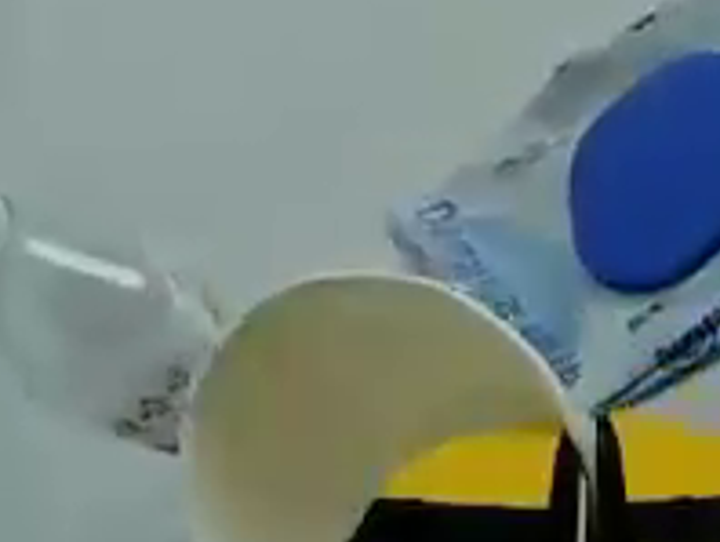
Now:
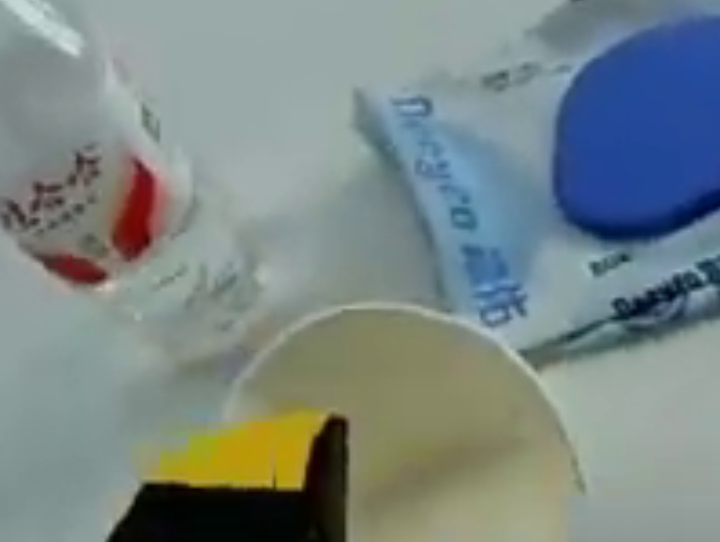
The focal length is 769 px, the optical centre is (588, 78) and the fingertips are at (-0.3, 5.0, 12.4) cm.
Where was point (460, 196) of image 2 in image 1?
[499, 286]
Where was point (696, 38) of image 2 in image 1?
[678, 81]
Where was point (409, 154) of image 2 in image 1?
[443, 259]
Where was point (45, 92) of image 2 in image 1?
[126, 326]
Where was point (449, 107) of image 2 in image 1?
[470, 203]
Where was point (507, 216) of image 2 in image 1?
[545, 293]
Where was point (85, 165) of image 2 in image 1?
[179, 374]
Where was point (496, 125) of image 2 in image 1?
[516, 211]
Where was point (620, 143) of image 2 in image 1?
[631, 202]
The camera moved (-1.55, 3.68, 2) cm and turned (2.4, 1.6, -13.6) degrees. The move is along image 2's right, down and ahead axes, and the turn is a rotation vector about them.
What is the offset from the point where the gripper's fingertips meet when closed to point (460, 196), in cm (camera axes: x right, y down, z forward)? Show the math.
Match in image 1: (499, 286)
Lens distortion: small
With the camera's turn undone = (499, 286) rotated by (-2.4, -1.6, 13.6) degrees = (425, 292)
Parallax in y = 292 - 196 = 96 px
Pixels from centre = 292 - 78 = 214 px
Depth = (focal length · move down - pixels from centre · move ahead) / parallax = (769 · 3.68 - 214 · 2) / 96 = (2829.92 - 428) / 96 = 2401.92 / 96 = 25.0 cm
Right of the camera = (x - centre x) · depth / focal length = (460 - 588) · 25.0 / 769 = -4.2 cm
Down from the camera = (y - centre y) · depth / focal length = (196 - 78) · 25.0 / 769 = 3.8 cm
From the fingertips = (right, down, depth) - fingertips = (-4.2, 3.8, 25.0) - (-0.3, 5.0, 12.4) = (-3.9, -1.2, 12.6) cm
Between the fingers? no
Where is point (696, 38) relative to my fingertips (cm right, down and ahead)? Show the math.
Match in image 1: (678, 81)
Lens distortion: small
With the camera's turn undone = (678, 81) rotated by (-2.4, -1.6, 13.6) degrees = (650, 131)
Parallax in y = 131 - 38 = 93 px
Pixels from centre = 131 - 78 = 53 px
Depth = (focal length · move down - pixels from centre · move ahead) / parallax = (769 · 3.68 - 53 · 2) / 93 = (2829.92 - 106) / 93 = 2723.92 / 93 = 29.3 cm
Right of the camera = (x - centre x) · depth / focal length = (696 - 588) · 29.3 / 769 = 4.1 cm
Down from the camera = (y - centre y) · depth / focal length = (38 - 78) · 29.3 / 769 = -1.5 cm
From the fingertips = (right, down, depth) - fingertips = (4.1, -1.5, 29.3) - (-0.3, 5.0, 12.4) = (4.4, -6.5, 16.9) cm
Between the fingers? no
